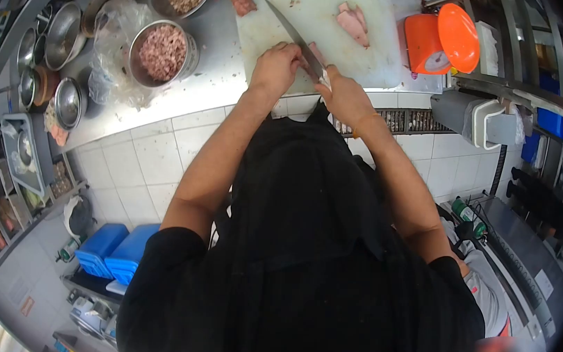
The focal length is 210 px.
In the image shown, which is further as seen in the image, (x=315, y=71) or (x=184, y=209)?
(x=315, y=71)

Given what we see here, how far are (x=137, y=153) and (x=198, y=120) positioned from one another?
1.979ft

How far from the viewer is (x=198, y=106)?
19.59 inches

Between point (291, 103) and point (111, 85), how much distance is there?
3.543ft

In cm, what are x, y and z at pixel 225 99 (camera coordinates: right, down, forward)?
(-13.8, -18.8, 49.2)

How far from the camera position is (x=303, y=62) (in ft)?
1.411

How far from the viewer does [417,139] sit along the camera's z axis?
1456mm

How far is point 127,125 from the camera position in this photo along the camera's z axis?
0.505 metres

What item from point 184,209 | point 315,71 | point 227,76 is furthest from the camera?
point 227,76

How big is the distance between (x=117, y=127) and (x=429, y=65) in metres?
0.919

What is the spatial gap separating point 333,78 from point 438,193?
190.6 cm

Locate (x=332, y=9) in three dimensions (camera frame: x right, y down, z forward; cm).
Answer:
(12.5, -38.3, 37.4)

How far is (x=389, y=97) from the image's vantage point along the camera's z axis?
51.74 inches

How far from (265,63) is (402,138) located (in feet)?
4.763

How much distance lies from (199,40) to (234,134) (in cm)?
29.2

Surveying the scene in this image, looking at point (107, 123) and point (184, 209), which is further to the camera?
point (107, 123)

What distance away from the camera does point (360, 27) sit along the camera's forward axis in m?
0.381

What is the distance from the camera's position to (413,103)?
1315mm

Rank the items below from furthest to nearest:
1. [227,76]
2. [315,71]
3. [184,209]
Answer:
[227,76], [315,71], [184,209]

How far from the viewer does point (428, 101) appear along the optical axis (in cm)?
128.3

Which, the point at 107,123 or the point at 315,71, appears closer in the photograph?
the point at 315,71

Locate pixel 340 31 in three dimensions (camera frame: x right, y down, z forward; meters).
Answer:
(0.143, -0.331, 0.398)

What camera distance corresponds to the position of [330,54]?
1.405ft
